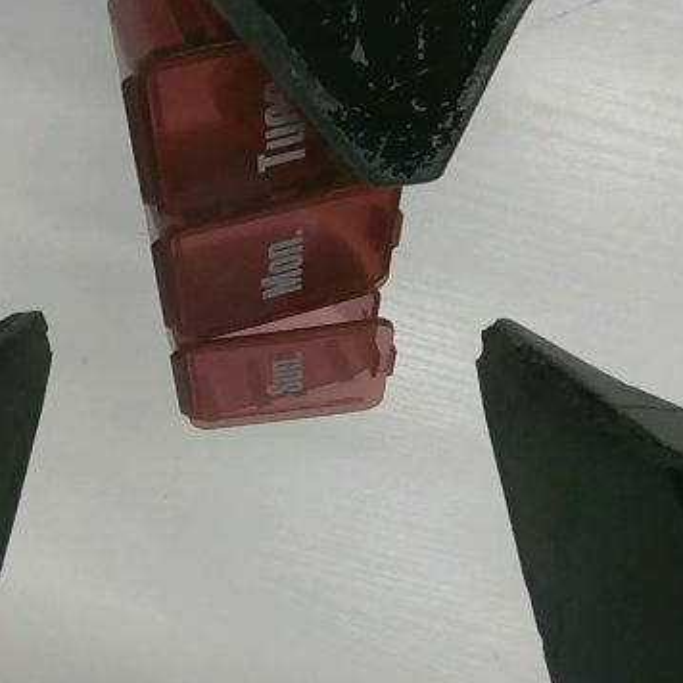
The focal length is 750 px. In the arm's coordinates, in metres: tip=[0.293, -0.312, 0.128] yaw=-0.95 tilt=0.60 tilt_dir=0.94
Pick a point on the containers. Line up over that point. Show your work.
Containers: at (273, 261)
Spot straight below the gripper: (258, 339)
Error right in the image ≈ 0.008 m
Error up in the image ≈ 0.025 m
Image right, in the arm's axes = (cos(yaw), sin(yaw)) = (cos(-0.95), sin(-0.95)) = (0.582, -0.813)
Image up, in the arm's axes = (-sin(yaw), cos(yaw)) = (0.813, 0.582)
Move = error right × image right + error up × image up = 0.008 × (0.582, -0.813) + 0.025 × (0.813, 0.582) = (0.025, 0.008) m
Target = tip + move = (0.293, -0.312) + (0.025, 0.008) = (0.318, -0.304) m
Length of the move = √(0.025² + 0.008²) = 0.026 m
Lined up before the move (within 0.02 m)? 0.026 ≥ 0.02, so no
